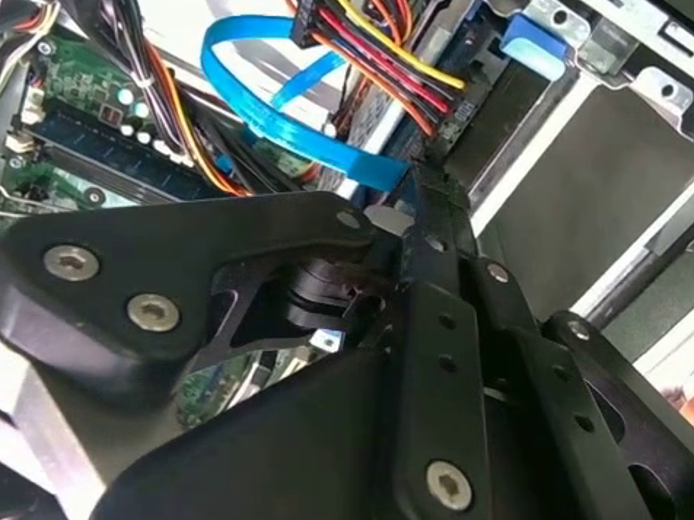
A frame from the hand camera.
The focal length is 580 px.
Which one is closer up, the surface at <376, 481> or the surface at <391, 44>?
Going with the surface at <376, 481>.
Tell me how far into the scene the surface at <131, 108> sits, measured from the camera. Give it in mm.
Maybe 304 millimetres.
How far back from the lens is the surface at <78, 42> in mm?
The surface at <78, 42> sits about 295 millimetres away.
Is the surface at <589, 405> located more distant from the camera compared to the surface at <245, 58>? Return a boolean.
False
Find the real distance, not the image one, between the surface at <78, 42> and the surface at <408, 225>. Give it in mm.
Straight line: 245 millimetres.
Report the depth value at the surface at <408, 225>. Give it in mm.
The surface at <408, 225> sits about 130 millimetres away.
